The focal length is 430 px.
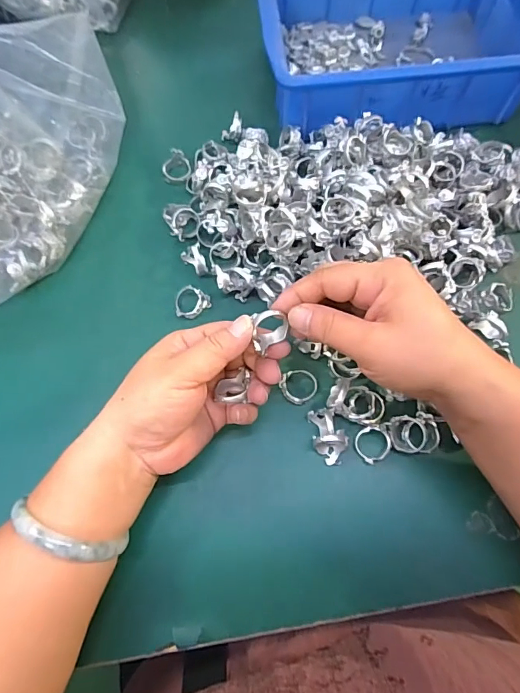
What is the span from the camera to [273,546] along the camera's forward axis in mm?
293

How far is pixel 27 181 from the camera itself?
36.5 cm

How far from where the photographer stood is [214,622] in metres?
0.277

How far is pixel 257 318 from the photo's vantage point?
0.256m

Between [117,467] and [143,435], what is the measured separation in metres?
0.025

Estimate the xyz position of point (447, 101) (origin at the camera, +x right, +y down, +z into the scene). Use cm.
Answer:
(16.9, -22.1, 38.5)

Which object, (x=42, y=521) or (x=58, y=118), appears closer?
(x=42, y=521)

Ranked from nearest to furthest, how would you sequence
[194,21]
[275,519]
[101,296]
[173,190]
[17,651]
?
[17,651]
[275,519]
[101,296]
[173,190]
[194,21]

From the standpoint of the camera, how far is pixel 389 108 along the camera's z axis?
38.7cm

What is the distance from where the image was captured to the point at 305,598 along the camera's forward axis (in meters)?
0.281

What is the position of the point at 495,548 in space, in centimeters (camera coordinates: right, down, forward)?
(16.0, 13.8, 29.1)

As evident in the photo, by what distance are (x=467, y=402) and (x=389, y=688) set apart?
0.464ft

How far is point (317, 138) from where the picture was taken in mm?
394

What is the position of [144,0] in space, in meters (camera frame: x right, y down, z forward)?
(-0.133, -0.399, 0.493)

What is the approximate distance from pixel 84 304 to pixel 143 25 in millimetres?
350

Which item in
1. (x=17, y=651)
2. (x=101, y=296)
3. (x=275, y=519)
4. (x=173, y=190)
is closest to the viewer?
(x=17, y=651)

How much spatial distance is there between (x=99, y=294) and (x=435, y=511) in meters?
0.314

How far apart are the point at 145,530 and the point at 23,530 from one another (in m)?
0.084

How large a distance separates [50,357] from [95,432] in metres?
0.132

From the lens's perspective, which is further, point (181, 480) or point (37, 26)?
point (37, 26)

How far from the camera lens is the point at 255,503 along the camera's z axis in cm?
30.3

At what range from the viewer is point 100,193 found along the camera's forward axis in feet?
1.282

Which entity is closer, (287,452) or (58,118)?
(287,452)
